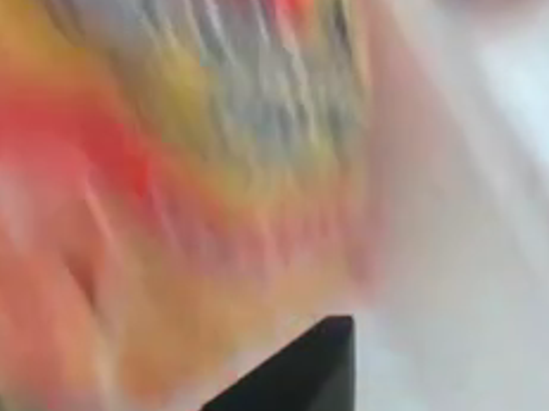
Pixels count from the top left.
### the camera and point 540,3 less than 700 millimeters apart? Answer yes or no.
Yes

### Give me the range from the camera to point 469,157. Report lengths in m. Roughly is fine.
Around 0.27 meters

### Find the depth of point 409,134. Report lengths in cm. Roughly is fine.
Around 27 centimeters

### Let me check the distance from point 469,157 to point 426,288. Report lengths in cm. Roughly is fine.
Around 5 centimeters

